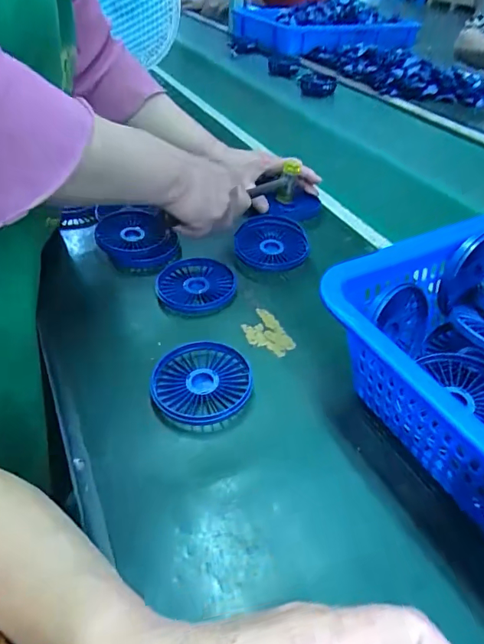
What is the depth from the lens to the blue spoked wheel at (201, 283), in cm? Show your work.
Opposite edges: (155, 286), (236, 286)
Real span parallel to the image plane ≈ 9.3 cm
Span in the image = 236 - 155 = 81 px
Focal length ≈ 450 px
Distance = focal length × real span / span in the image = 450 × 9.3 / 81 = 51.7 cm
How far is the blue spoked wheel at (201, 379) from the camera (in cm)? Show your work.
Opposite edges: (149, 385), (252, 385)
Real span parallel to the image plane ≈ 9.3 cm
Span in the image = 252 - 149 = 103 px
Distance = focal length × real span / span in the image = 450 × 9.3 / 103 = 40.6 cm
